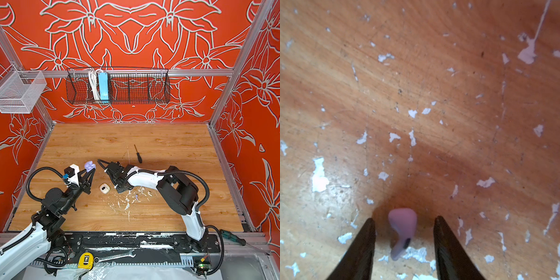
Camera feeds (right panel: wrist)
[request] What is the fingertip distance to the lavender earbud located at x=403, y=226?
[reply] 0.1in
